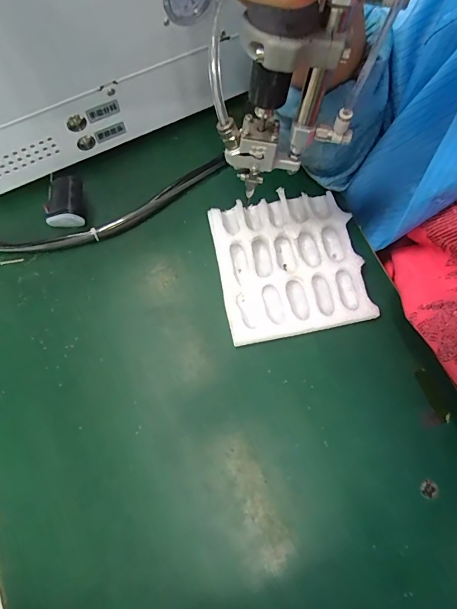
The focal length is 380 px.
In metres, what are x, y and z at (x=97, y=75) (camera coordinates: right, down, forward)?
(-0.107, -0.186, 0.307)

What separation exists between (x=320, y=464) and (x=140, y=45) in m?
0.372

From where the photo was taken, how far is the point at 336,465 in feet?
1.034

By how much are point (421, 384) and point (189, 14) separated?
0.365m

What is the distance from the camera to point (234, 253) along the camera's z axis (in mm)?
359

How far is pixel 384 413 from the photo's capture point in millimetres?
327

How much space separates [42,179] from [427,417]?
419 millimetres

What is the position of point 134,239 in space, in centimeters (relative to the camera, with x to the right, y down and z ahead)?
(-9.4, -6.4, 37.4)

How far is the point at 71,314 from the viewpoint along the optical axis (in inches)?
13.65

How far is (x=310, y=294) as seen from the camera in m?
0.339

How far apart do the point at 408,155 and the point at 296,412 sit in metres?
0.228

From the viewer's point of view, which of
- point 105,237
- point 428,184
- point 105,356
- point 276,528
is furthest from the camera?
point 105,237

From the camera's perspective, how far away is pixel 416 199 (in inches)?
10.99

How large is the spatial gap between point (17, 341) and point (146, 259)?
13.7 cm

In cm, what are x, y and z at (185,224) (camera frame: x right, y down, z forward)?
(-4.3, -8.0, 37.7)

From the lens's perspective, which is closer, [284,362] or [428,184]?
[428,184]

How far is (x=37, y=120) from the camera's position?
0.317 metres

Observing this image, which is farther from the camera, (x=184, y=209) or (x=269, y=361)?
(x=184, y=209)

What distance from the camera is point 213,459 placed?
1.022 feet

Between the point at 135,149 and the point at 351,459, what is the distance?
0.361 meters

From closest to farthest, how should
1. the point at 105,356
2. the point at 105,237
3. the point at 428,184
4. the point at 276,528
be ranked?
1. the point at 428,184
2. the point at 276,528
3. the point at 105,356
4. the point at 105,237

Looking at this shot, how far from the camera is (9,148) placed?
12.95 inches

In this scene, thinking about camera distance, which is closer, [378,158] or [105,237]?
[378,158]
